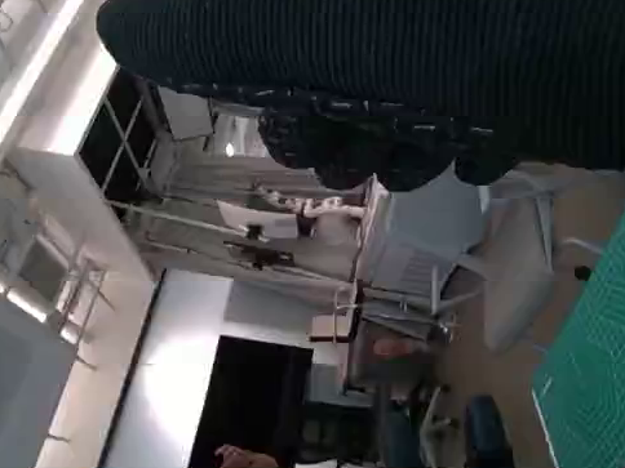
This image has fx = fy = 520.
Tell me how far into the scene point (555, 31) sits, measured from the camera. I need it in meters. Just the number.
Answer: 0.059
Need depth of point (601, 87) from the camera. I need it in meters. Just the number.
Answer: 0.059
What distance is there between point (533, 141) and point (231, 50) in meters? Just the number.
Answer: 0.048
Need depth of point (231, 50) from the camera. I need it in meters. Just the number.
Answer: 0.083
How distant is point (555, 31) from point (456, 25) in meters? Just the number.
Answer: 0.012
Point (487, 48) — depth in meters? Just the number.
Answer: 0.064
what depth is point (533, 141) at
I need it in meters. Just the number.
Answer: 0.069
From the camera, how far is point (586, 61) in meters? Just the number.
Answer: 0.059
